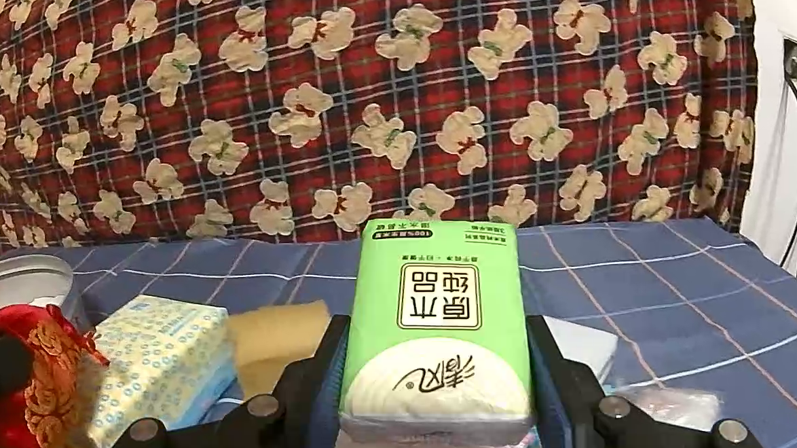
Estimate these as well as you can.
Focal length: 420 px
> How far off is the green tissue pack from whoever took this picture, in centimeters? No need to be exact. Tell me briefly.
10 cm or so.
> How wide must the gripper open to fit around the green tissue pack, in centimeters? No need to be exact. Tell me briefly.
Something like 5 cm.
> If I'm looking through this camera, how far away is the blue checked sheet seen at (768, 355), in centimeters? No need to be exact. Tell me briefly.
It's 23 cm away.
